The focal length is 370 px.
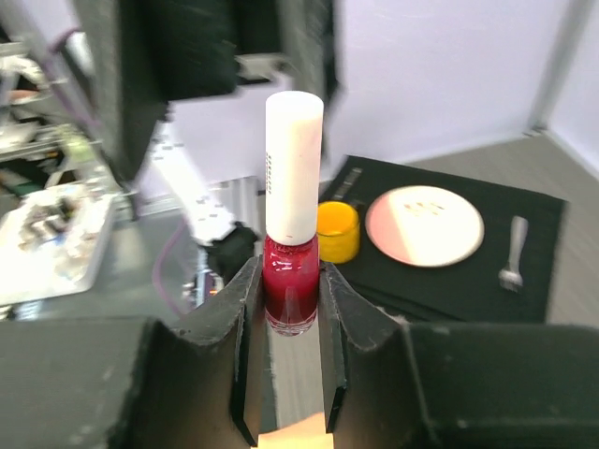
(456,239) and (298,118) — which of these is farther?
(456,239)

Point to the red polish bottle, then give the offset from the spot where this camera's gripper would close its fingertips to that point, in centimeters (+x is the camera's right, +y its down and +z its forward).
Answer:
(290, 281), offset (-0.1, 0.1, -2.8)

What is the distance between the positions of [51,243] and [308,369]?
620 millimetres

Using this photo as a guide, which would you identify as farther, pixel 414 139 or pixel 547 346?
pixel 414 139

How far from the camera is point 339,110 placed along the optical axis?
2.704 ft

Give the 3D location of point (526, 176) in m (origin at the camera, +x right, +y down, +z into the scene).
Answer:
(0.481, -0.102, 0.775)

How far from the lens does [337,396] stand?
8.5 cm

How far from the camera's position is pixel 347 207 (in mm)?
667

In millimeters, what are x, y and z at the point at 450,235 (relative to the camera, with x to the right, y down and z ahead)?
(279, 21, 682)

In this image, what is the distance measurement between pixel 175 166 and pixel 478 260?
526 millimetres

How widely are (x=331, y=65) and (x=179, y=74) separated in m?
0.073

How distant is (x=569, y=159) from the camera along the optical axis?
790mm

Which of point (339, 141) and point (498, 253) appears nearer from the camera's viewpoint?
point (498, 253)

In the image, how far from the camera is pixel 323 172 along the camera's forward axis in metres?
0.918

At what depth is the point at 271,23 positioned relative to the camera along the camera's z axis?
180 millimetres

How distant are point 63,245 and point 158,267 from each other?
21.6 cm

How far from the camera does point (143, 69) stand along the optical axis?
14.2 cm

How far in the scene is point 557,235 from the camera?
2.138 ft

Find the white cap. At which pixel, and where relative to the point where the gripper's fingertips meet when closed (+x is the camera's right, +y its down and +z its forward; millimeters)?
(293, 168), offset (1, -33, -50)
